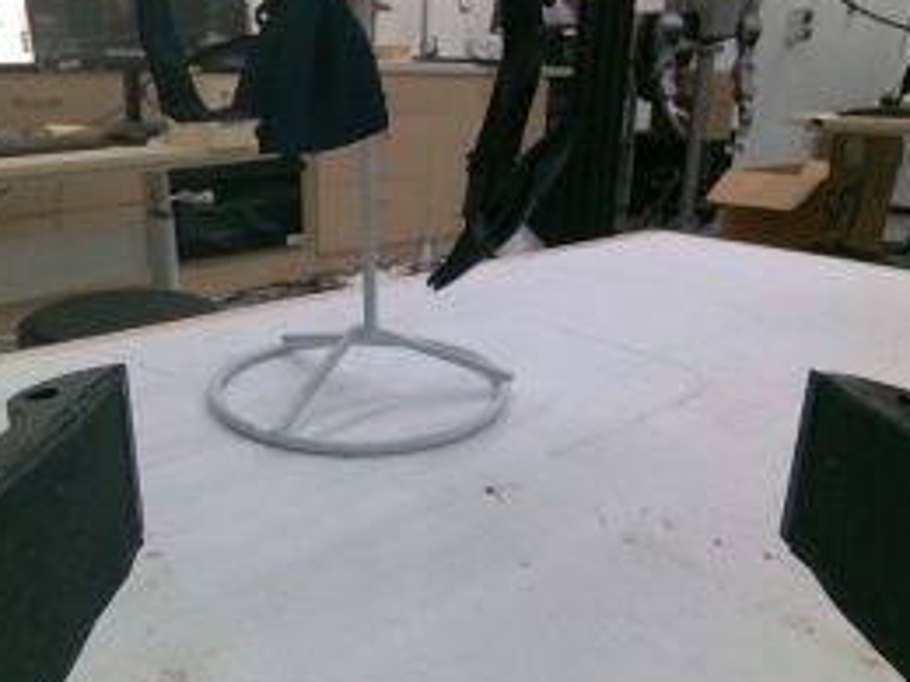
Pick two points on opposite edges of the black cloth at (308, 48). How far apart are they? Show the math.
True span ≈ 3.8 cm
Endpoints: (246, 64), (365, 34)
Span in pixels = √((365 - 246)² + (64 - 34)²) = 123 px
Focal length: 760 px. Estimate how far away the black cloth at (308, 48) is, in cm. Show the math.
Depth = focal length · true span / span in pixels = 760 · 3.8 / 123 = 23.5 cm
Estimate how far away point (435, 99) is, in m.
3.165
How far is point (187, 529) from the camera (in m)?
0.244
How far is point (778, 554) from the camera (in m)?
0.233
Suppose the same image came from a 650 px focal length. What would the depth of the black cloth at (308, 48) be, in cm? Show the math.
Depth = focal length · true span / span in pixels = 650 · 3.8 / 123 = 20.1 cm
